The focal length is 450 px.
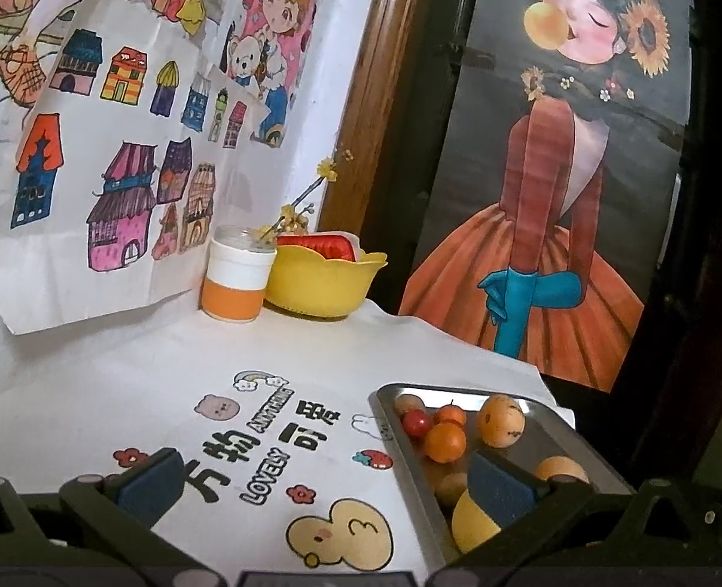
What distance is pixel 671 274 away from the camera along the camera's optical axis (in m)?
0.915

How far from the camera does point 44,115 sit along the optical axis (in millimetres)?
222

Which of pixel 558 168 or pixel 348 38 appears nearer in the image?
pixel 348 38

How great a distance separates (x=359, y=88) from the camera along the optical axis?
28.49 inches

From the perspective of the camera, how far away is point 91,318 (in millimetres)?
328

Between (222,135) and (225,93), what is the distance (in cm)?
5.3

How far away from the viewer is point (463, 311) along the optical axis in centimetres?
99.0

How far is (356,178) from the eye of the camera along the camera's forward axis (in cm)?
75.3

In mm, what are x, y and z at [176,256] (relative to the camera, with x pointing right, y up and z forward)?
(-192, 42, 438)

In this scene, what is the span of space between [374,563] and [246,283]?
14.72 inches

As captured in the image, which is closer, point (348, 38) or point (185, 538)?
point (185, 538)

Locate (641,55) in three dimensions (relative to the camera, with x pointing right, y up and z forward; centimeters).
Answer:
(71.3, 62.0, 83.6)

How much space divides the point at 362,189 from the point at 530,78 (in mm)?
518

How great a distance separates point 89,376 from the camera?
11.75 inches

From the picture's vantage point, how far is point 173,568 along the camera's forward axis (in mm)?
54

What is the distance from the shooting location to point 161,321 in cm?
44.2

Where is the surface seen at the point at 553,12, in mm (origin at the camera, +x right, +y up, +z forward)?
(474, 693, 844)

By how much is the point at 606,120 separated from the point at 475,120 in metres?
0.330

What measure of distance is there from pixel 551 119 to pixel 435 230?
0.384 metres

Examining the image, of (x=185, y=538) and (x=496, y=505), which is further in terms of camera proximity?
(x=185, y=538)

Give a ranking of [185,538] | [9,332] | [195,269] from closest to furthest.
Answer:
1. [185,538]
2. [9,332]
3. [195,269]

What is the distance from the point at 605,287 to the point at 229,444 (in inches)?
37.48

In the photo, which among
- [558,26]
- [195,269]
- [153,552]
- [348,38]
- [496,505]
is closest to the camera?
[153,552]
